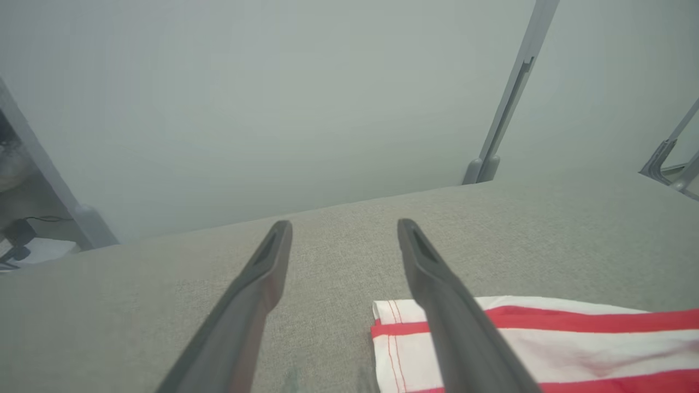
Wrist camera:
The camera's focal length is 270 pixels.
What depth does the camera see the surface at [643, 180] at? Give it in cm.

47

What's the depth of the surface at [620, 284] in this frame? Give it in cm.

26

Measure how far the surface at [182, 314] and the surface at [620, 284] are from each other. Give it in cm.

41

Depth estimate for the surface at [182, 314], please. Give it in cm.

21

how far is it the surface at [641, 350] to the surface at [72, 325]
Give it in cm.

43

